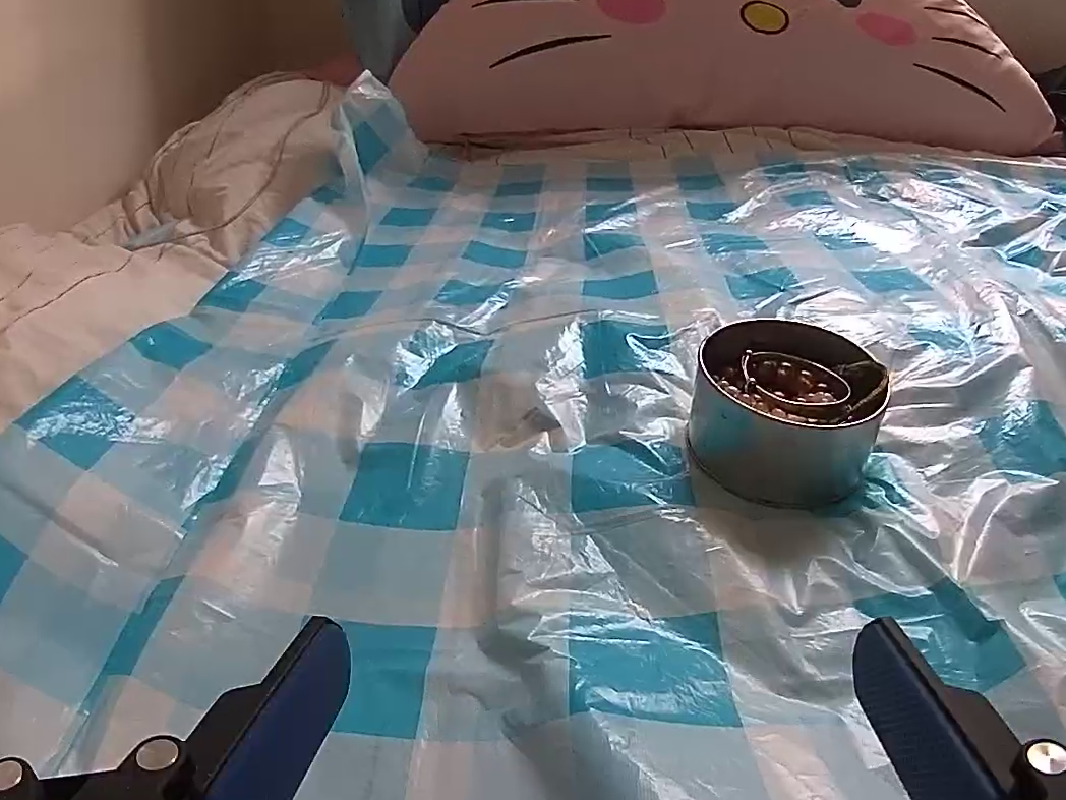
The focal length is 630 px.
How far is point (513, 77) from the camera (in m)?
0.780
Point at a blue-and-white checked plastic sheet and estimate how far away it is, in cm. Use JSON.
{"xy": [440, 517], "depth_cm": 28.2}
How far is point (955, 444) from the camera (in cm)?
30.2
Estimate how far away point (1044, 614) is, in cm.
21.0
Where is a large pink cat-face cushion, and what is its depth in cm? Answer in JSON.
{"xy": [705, 29], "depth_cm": 75.4}
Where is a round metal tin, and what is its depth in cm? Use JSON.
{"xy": [791, 436], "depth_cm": 26.4}
